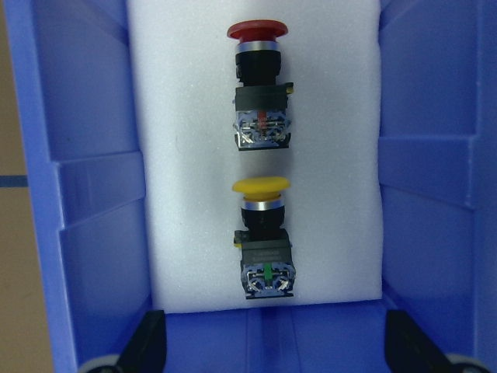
Prompt: If the end effector travels 200 millimetres straight along where it's pointed, does it stop short of the yellow button located at (262, 234)?
Response: No

Prompt: Compute the displacement from the fingertips to the red button located at (259, 94) in the end-effector frame. (Unit: millimetres)
Response: Left 7 millimetres / up 107 millimetres / forward 74 millimetres

Prompt: Would the tool's pointing direction hit within 8 millimetres of the yellow button located at (262, 234)?
Response: No

